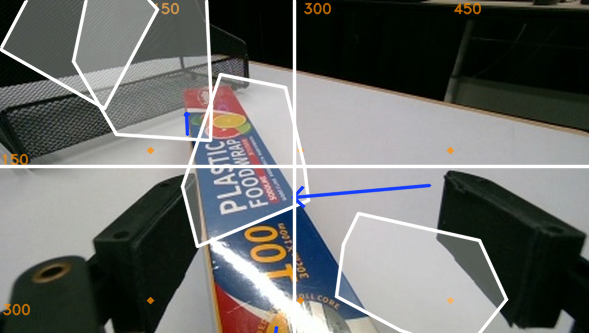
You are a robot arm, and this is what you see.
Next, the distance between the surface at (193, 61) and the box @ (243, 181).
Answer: approx. 41.2 cm
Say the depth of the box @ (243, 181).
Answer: approx. 18.6 cm
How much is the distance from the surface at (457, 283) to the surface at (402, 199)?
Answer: approx. 8.6 cm
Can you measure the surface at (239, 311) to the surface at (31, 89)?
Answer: approx. 58.2 cm
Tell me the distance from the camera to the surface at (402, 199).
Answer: approx. 26.4 cm
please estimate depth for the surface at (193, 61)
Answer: approx. 52.2 cm
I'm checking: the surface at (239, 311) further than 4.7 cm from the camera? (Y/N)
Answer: Y
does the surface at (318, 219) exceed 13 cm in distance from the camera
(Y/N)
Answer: Y
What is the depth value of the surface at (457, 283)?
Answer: approx. 19.3 cm
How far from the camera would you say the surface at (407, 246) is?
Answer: approx. 21.9 cm
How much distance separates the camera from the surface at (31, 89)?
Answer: approx. 47.9 cm
